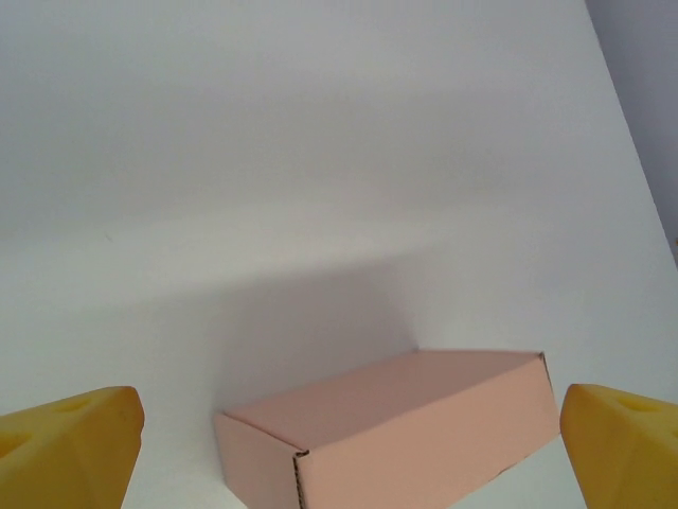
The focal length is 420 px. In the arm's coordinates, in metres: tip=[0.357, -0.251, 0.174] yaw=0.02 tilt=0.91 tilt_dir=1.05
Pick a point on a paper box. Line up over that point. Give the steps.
Paper box: pixel (403, 425)
Going straight down, the gripper lands at: (181, 389)
Offset right in the picture ≈ 0.062 m
Offset up in the picture ≈ -0.011 m
Picture right, in the arm's axes = (cos(yaw), sin(yaw)) = (cos(0.02), sin(0.02)) = (1.000, 0.020)
Picture up, in the arm's axes = (-sin(yaw), cos(yaw)) = (-0.020, 1.000)
Move = offset right × picture right + offset up × picture up = 0.062 × (1.000, 0.020) + (-0.011) × (-0.020, 1.000) = (0.062, -0.010) m
Target = tip + move = (0.357, -0.251) + (0.062, -0.010) = (0.419, -0.261) m
Distance to move = √(0.062² + (-0.010)²) = 0.063 m
Lined up already (within 0.02 m)? 0.063 ≥ 0.02, so no
